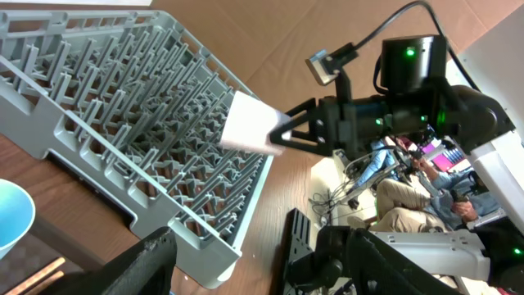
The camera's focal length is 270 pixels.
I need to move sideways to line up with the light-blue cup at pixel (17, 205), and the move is 0.237 m to the left.
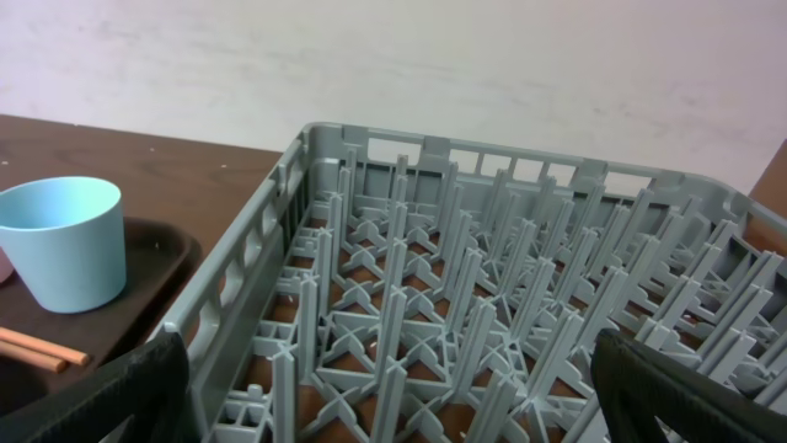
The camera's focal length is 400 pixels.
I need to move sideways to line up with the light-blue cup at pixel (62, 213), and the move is 0.253 m to the left.
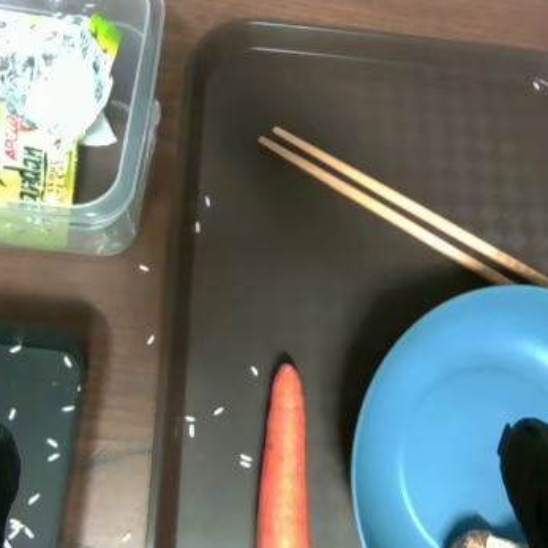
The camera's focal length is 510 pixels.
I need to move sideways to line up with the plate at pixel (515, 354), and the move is 0.156 m to the right.
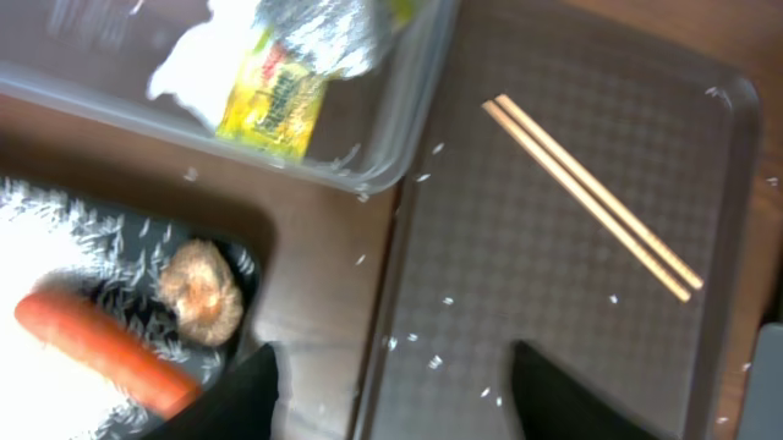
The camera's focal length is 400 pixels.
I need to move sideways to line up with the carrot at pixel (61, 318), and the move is 0.177 m to the left.
